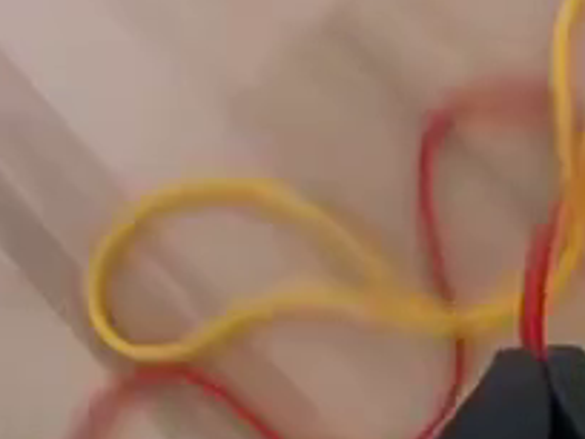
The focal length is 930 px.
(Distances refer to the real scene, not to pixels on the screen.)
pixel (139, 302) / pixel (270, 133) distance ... 3.9 cm
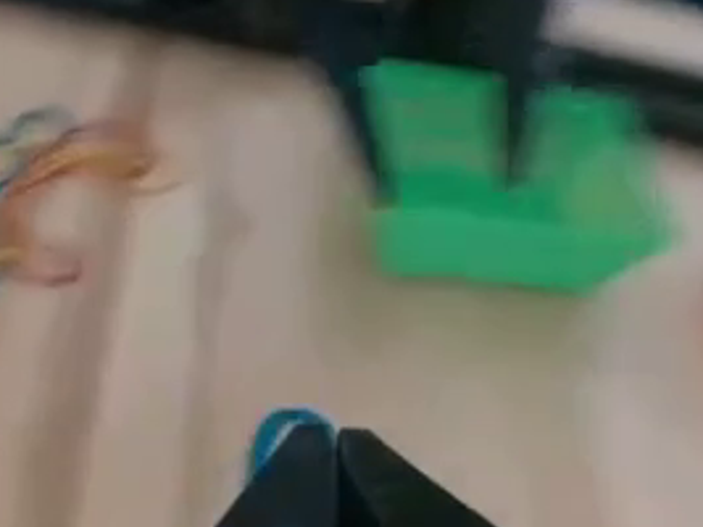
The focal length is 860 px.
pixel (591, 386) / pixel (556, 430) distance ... 3.8 cm
